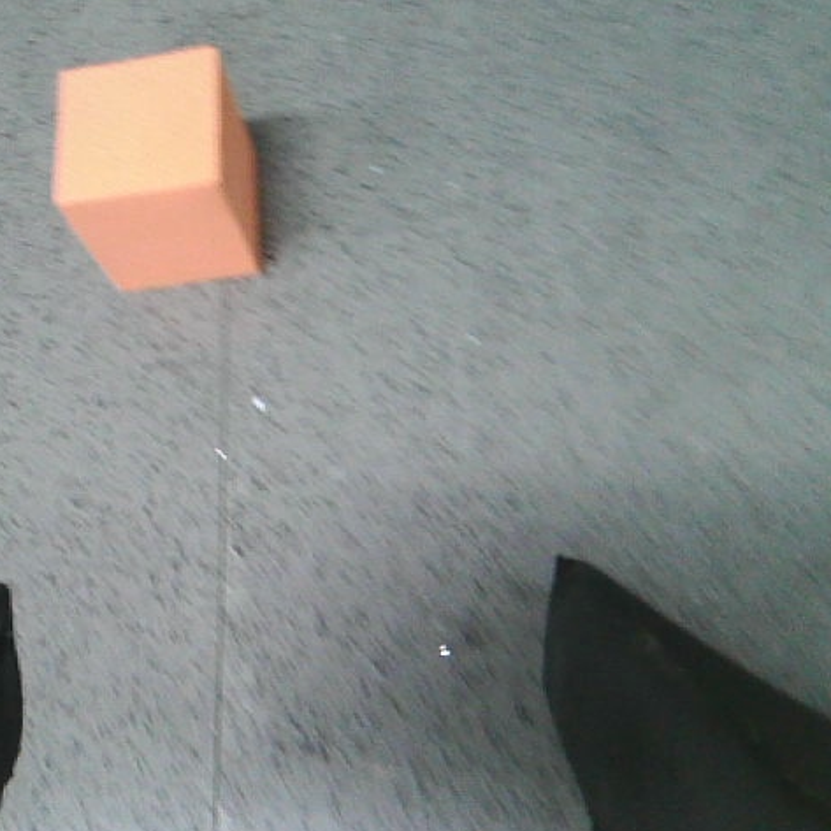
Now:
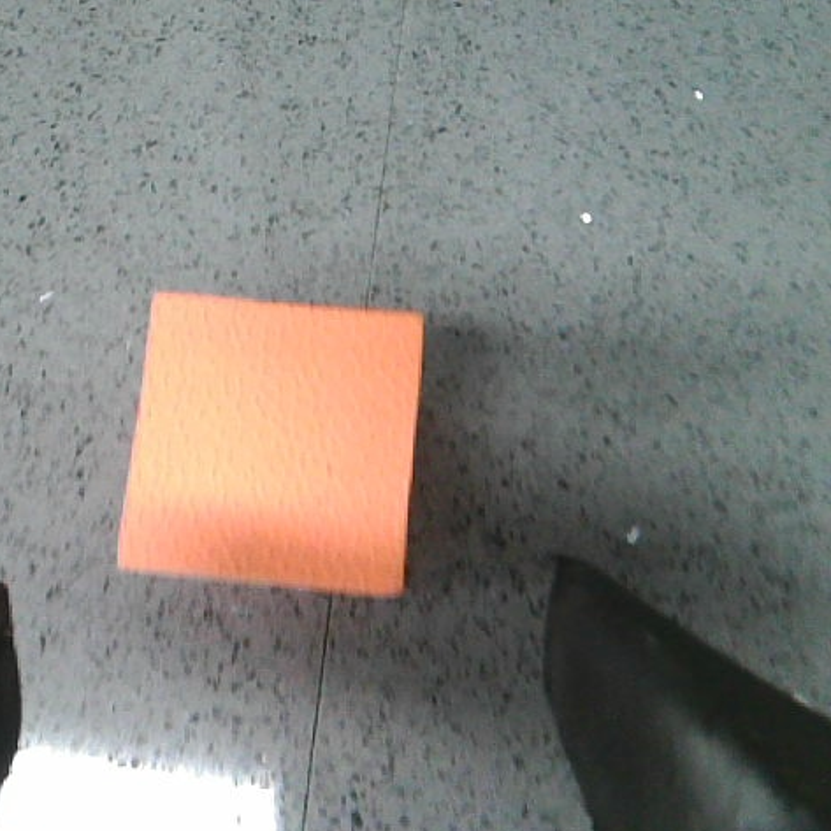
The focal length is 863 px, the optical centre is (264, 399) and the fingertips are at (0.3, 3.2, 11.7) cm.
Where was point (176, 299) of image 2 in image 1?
[74, 71]
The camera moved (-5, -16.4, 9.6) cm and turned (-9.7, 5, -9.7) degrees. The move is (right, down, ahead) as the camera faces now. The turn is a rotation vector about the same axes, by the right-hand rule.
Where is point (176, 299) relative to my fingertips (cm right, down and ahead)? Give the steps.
In image 1: (74, 71)
Lens distortion: small
With the camera's turn undone = (74, 71) rotated by (9.7, -5, 9.7) degrees = (51, -157)
Disparity in y = -157 - 299 = -456 px
Pixels from centre = -157 - 399 = -556 px
Depth = (focal length * move down - pixels from centre * move ahead) / disparity = (863 * (-16.4) - (-556) * 9.6) / (-456) = (-14153.2 - (-5337.6)) / (-456) = -8815.6 / (-456) = 19.3 cm
Right of the camera = (x - centre x) * depth / focal length = (176 - 264) * 19.3 / 863 = -2.0 cm
Down from the camera = (y - centre y) * depth / focal length = (299 - 399) * 19.3 / 863 = -2.2 cm
Offset = (right, down, depth) - fingertips = (-2.0, -2.2, 19.3) - (0.3, 3.2, 11.7) = (-2.3, -5.4, 7.6) cm
Between the fingers? no
